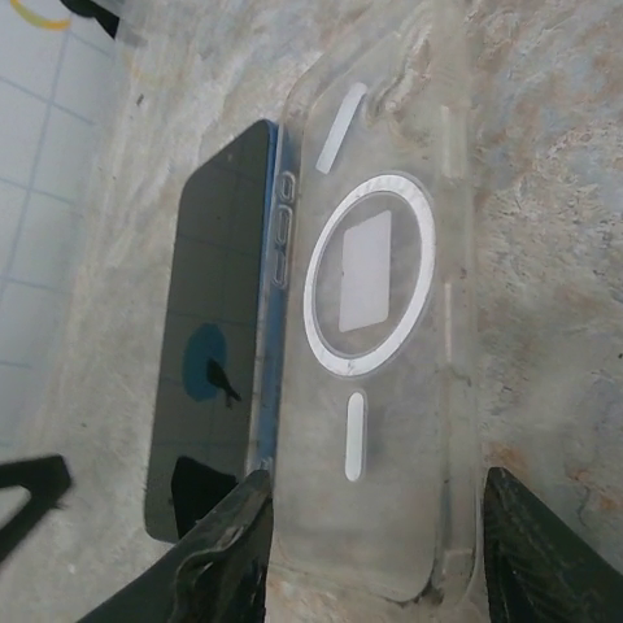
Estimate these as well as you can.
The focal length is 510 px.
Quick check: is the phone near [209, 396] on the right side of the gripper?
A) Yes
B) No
B) No
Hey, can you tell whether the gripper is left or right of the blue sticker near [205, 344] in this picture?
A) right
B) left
A) right
